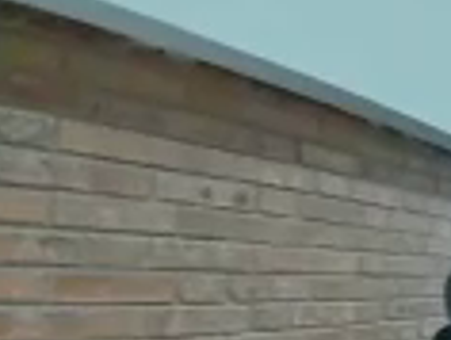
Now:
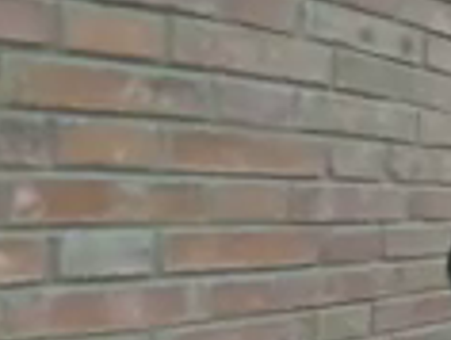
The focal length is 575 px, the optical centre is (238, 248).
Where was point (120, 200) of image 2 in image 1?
[17, 325]
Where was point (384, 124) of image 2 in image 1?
[224, 259]
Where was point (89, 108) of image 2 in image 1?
out of view
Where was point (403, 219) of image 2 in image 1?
[245, 331]
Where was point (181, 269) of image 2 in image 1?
out of view
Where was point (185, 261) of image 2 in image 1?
out of view
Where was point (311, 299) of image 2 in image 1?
out of view
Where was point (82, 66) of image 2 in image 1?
out of view
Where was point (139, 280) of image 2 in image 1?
out of view
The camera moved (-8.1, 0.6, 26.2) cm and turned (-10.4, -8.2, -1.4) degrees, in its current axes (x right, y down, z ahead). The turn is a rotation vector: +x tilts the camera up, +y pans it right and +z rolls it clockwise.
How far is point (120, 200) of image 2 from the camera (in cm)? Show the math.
Same point in image 1: (17, 325)
Lens distortion: too large to triangulate
Depth by eye ≈ 61.0 cm
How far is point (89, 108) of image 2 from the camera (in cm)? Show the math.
Same point in image 1: out of view, so can't triangulate
Depth by eye ≈ 57.2 cm
